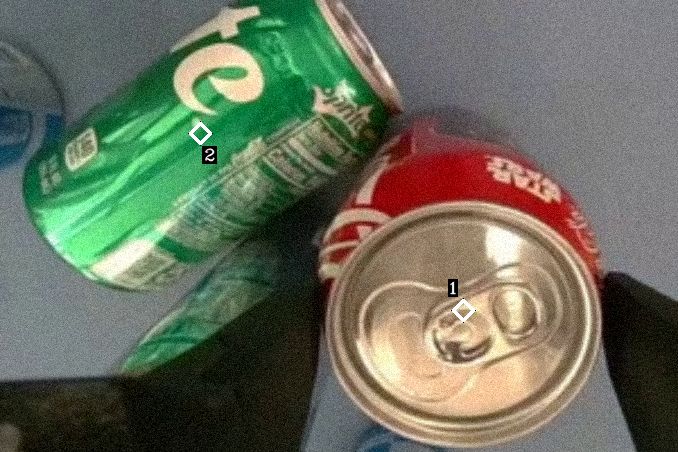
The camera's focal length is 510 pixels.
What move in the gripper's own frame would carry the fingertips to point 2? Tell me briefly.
6.5 centimetres left, 2.9 centimetres up and 3.2 centimetres forward in the hand's frame.

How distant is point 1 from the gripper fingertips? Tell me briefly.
approx 1.5 centimetres

